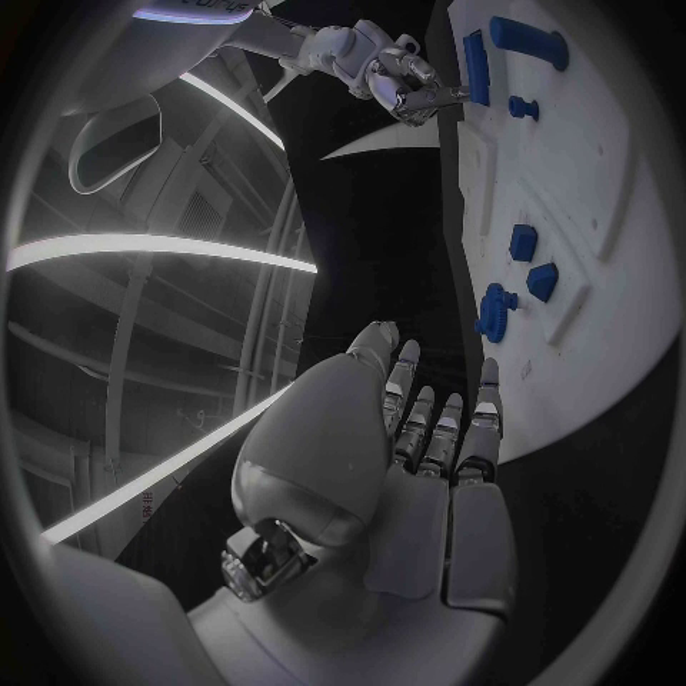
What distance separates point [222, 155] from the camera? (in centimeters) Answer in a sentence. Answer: In camera coordinates, point [222, 155] has a depth of 177.5 centimeters.
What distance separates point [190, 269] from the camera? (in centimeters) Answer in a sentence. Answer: In camera coordinates, point [190, 269] has a depth of 167.4 centimeters.
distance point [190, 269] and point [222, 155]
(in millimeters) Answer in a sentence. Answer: Point [190, 269] and point [222, 155] sit about 1325 millimeters from each other.
